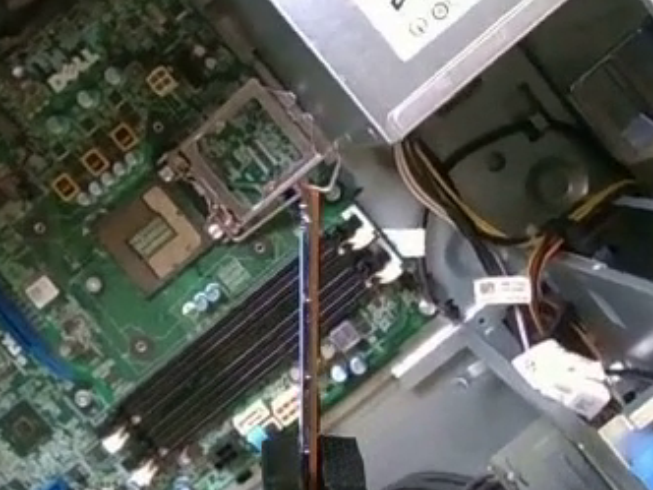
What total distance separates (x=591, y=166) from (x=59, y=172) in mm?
256

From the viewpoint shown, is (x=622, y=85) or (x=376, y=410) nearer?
(x=622, y=85)

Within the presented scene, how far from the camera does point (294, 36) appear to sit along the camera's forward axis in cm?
23.3

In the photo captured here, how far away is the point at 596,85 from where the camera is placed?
9.24 inches

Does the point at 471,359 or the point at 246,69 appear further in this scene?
the point at 471,359

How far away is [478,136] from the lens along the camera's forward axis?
38.4cm

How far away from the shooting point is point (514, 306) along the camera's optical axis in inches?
14.59

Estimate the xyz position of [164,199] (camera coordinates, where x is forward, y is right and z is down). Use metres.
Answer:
(0.362, -0.077, -0.021)

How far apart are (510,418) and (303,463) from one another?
27.9 cm

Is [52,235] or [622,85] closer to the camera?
[622,85]

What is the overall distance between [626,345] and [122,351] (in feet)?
0.743

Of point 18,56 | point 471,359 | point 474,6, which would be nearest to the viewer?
point 474,6

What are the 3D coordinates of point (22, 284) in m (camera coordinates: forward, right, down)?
(0.363, -0.147, 0.019)

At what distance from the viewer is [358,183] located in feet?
1.250

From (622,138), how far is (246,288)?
0.191 metres

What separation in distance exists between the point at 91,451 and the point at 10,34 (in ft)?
0.667

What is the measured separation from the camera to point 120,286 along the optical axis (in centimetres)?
36.7

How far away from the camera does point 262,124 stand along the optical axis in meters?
0.363

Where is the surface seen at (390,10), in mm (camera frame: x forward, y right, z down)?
(224, 18, -67)

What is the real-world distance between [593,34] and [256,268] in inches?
6.97

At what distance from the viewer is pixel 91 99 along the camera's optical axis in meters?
0.348

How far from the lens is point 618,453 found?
244 millimetres

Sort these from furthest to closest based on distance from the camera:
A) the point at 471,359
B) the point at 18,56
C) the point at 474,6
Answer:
the point at 471,359 > the point at 18,56 > the point at 474,6
